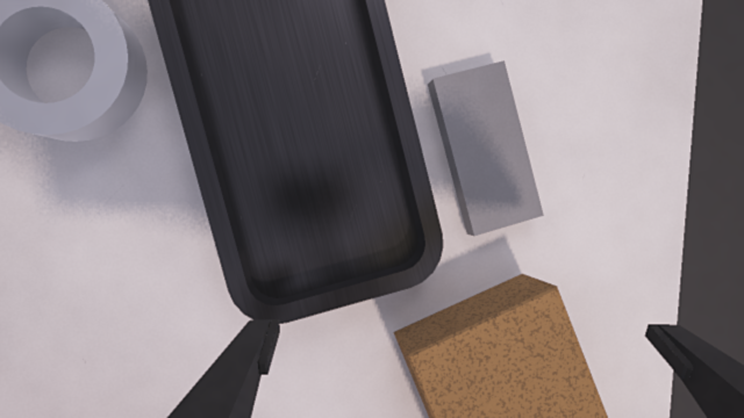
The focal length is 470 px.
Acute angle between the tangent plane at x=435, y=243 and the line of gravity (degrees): 90°
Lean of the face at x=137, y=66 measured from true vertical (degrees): 0°
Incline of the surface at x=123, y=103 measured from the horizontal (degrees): 90°
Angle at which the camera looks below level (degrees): 83°
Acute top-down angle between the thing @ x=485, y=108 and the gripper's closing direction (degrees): 74°
